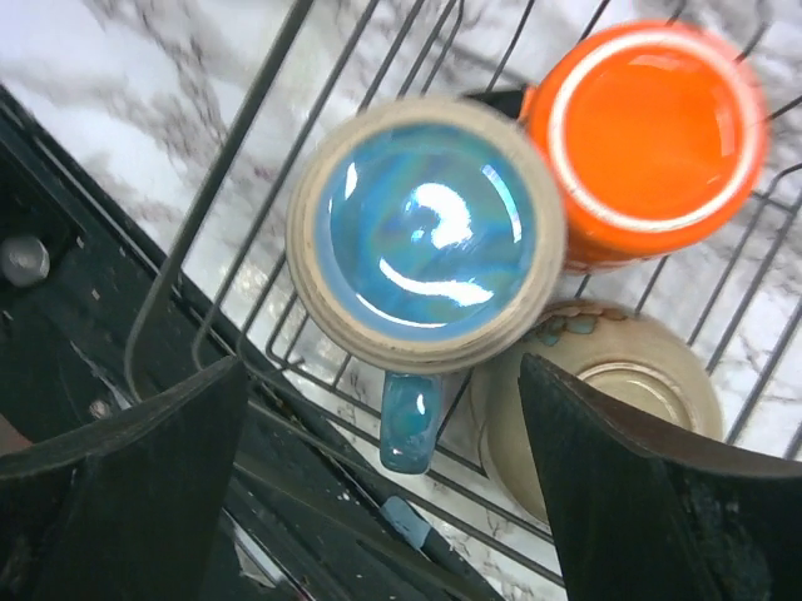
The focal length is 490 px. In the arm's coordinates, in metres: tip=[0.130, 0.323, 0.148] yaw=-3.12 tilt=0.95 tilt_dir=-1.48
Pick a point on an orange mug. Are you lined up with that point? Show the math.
Orange mug: pixel (644, 122)
Where the gripper would land if lowered straight down: (384, 368)
Gap right in the image ≈ 0.089 m
Gap up in the image ≈ 0.082 m
Image right, in the arm's axes = (cos(yaw), sin(yaw)) = (cos(-3.12), sin(-3.12)) = (-1.000, -0.022)
Image up, in the arm's axes = (-sin(yaw), cos(yaw)) = (0.022, -1.000)
Move = gap right · image right + gap up · image up = 0.089 · (-1.000, -0.022) + 0.082 · (0.022, -1.000) = (-0.087, -0.084) m
New position = tip + move = (0.130, 0.323) + (-0.087, -0.084) = (0.043, 0.239) m
Distance to move = √((-0.087)² + (-0.084)²) = 0.121 m
Lined up (within 0.02 m)? 0.121 ≥ 0.02, so no
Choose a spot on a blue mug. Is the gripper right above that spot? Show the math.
Blue mug: pixel (427, 222)
Where the gripper would land if lowered straight down: (384, 368)
Gap right in the image ≈ 0.014 m
Gap up in the image ≈ 0.042 m
Image right, in the arm's axes = (cos(yaw), sin(yaw)) = (cos(-3.12), sin(-3.12)) = (-1.000, -0.022)
Image up, in the arm's axes = (-sin(yaw), cos(yaw)) = (0.022, -1.000)
Move = gap right · image right + gap up · image up = 0.014 · (-1.000, -0.022) + 0.042 · (0.022, -1.000) = (-0.013, -0.042) m
New position = tip + move = (0.130, 0.323) + (-0.013, -0.042) = (0.117, 0.281) m
Distance to move = √((-0.013)² + (-0.042)²) = 0.044 m
Lined up (within 0.02 m)? 0.044 ≥ 0.02, so no
